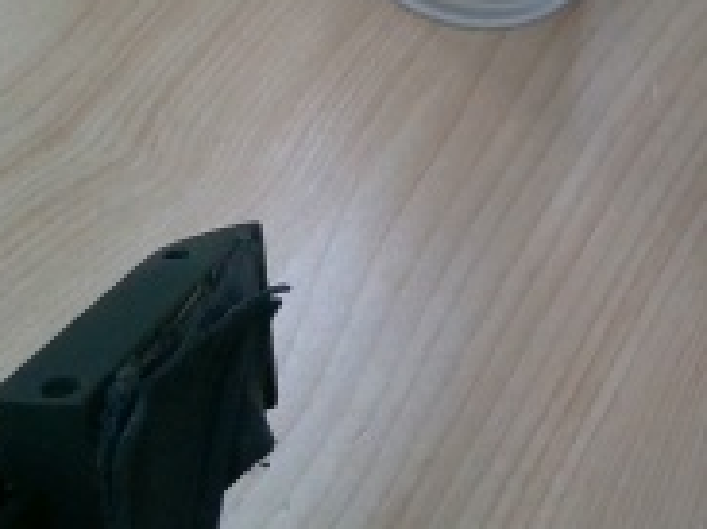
distance camera to the spot at (392, 488) - 0.18 m
the spot at (314, 391) depth value - 0.19 m
distance camera to the spot at (179, 187) - 0.21 m
depth reading for the spot at (36, 206) - 0.21 m
depth at the spot at (392, 469) - 0.18 m
the spot at (179, 187) → the spot at (392, 488) length - 0.09 m
